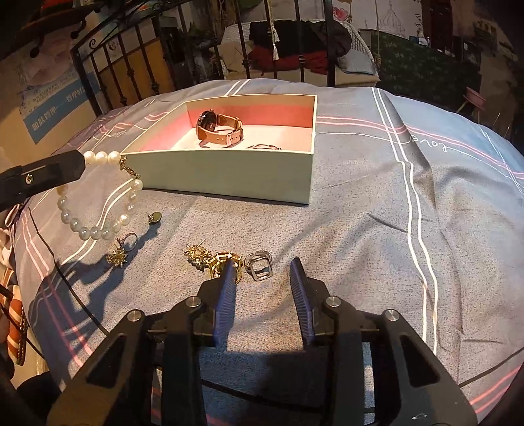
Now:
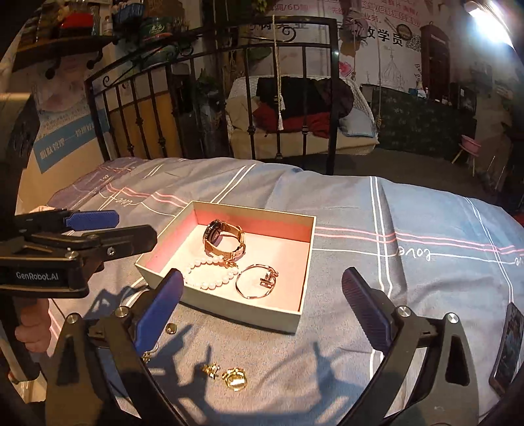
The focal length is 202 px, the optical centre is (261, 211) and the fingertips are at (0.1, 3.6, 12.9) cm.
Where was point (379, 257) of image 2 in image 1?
[392, 142]
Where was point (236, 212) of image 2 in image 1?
[231, 102]
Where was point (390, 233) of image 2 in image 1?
[399, 127]
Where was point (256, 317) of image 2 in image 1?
[257, 169]
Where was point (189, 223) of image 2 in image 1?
[183, 125]
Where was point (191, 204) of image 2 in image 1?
[184, 104]
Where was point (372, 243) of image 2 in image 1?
[381, 131]
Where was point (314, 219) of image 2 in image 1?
[316, 99]
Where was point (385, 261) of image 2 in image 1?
[399, 146]
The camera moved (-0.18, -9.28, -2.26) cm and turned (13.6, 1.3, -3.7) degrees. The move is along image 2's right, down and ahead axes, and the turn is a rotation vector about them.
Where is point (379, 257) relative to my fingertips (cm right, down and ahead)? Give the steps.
Same point in image 1: (392, 142)
Lens distortion: too large to triangulate
Depth by eye ≈ 25.3 cm
Right of the camera ≈ 17.3 cm
Down from the camera ≈ 6.6 cm
Offset = (right, down, depth) - fingertips = (17.3, 6.6, 25.3) - (0.1, 3.6, 12.9) = (17.2, 3.0, 12.4) cm
Would the fingertips close on that exact spot? no
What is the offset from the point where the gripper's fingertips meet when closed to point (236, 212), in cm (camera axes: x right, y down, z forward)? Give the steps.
Same point in image 1: (231, 102)
Lens distortion: too large to triangulate
Depth by eye ≈ 30.3 cm
Right of the camera ≈ -3.6 cm
Down from the camera ≈ 0.1 cm
Offset = (right, down, depth) - fingertips = (-3.6, 0.1, 30.3) - (0.1, 3.6, 12.9) = (-3.7, -3.5, 17.4) cm
Would the fingertips close on that exact spot? no
